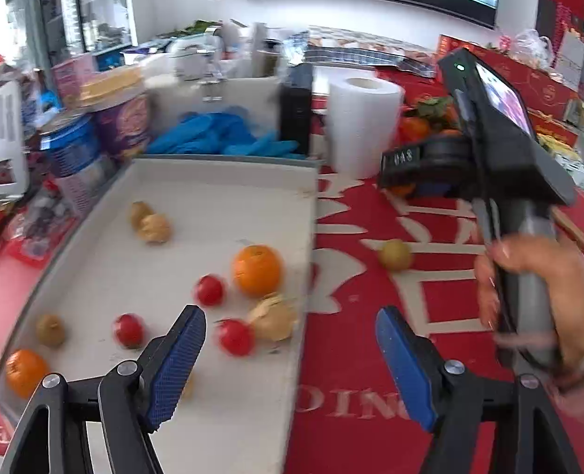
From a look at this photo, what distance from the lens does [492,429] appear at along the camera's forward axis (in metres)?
0.122

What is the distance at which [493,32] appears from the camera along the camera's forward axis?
119.5 cm

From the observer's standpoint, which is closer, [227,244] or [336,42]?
[227,244]

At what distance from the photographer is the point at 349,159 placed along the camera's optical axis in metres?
0.292

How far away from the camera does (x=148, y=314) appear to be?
0.603ft

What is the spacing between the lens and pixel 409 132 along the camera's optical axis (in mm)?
292

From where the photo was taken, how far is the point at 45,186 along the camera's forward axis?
0.246 metres

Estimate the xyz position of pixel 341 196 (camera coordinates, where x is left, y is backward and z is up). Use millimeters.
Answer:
(-50, -282, 40)

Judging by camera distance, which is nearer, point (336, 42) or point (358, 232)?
point (358, 232)

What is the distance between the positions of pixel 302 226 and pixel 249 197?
6.3 cm

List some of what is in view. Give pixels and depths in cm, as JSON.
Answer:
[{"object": "yellowish fruit", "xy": [395, 253], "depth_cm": 20.8}, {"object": "white tray", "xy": [222, 196], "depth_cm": 27.4}]

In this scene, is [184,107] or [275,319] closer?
[275,319]

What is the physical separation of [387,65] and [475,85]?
1486 millimetres

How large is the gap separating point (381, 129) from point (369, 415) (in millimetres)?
256

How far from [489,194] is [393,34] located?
1.893m

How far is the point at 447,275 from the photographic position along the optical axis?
21.3 cm

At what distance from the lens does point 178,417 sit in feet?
0.445

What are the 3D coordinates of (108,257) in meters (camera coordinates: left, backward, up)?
(0.164, -0.218, -0.019)
